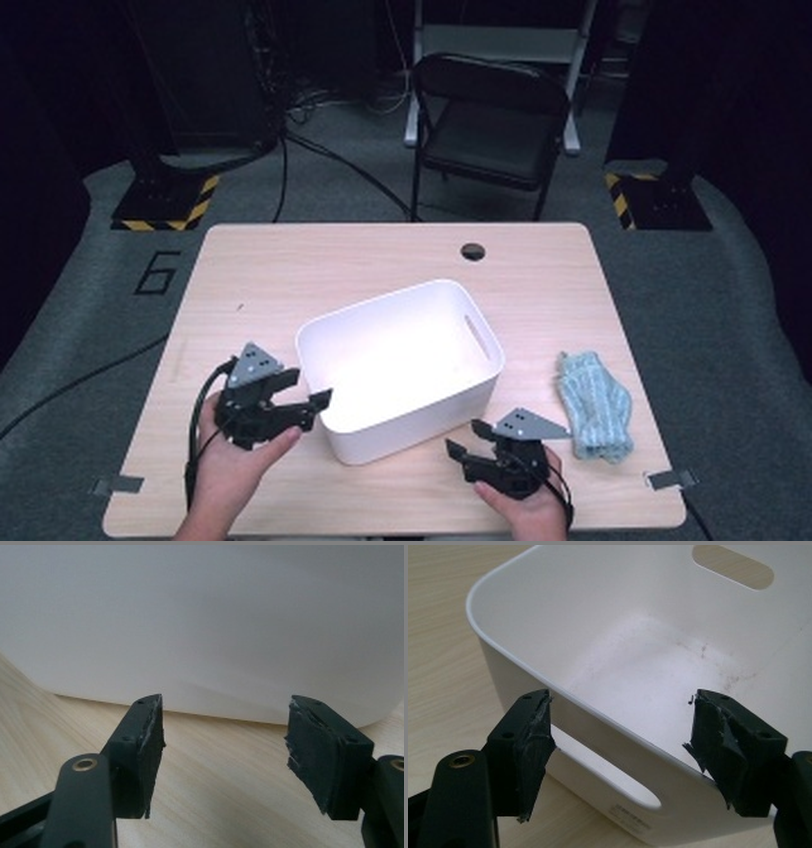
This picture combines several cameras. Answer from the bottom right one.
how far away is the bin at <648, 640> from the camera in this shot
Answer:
Somewhere near 13.6 inches.
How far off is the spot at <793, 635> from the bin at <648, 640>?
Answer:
I'd say 6.0 inches.
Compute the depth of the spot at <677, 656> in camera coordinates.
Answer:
13.2 inches or so.
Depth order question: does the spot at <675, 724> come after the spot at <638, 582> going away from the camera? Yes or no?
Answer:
No.
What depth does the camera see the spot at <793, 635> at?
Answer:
I'd say 11.2 inches.
